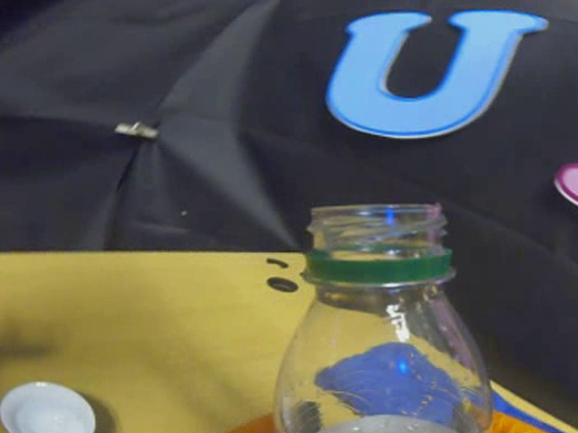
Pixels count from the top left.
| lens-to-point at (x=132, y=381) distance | 0.305 m |
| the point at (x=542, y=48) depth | 0.331 m |
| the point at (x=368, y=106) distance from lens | 0.504 m |
